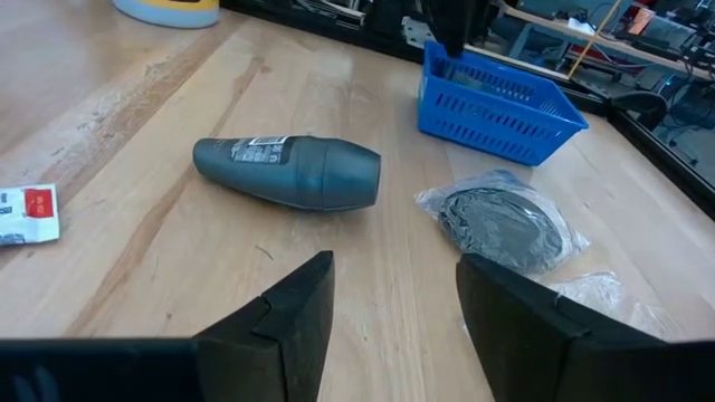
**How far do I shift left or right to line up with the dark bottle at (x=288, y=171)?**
Should be 1.9 inches left.

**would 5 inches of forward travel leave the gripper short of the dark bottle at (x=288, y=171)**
nope

